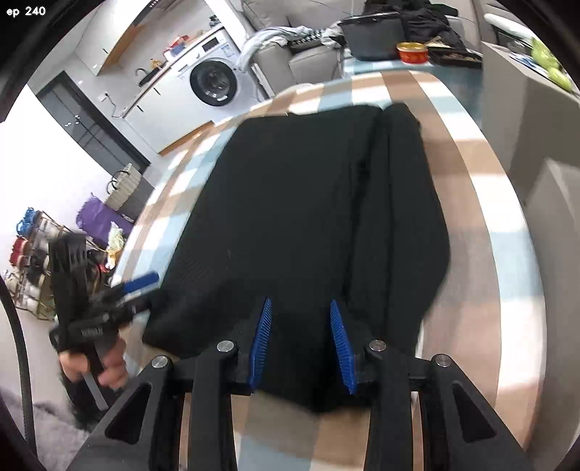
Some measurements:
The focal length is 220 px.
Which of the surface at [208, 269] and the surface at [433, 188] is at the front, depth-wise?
surface at [433, 188]
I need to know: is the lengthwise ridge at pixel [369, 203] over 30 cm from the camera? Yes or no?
no
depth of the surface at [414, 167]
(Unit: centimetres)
17.5
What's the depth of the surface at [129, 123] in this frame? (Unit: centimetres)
209.4
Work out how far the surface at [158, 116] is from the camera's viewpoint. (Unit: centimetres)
206.9
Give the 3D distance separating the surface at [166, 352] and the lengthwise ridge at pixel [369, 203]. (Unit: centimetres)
25.0
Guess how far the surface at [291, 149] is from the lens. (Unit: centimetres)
24.4
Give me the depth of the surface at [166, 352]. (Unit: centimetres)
19.1
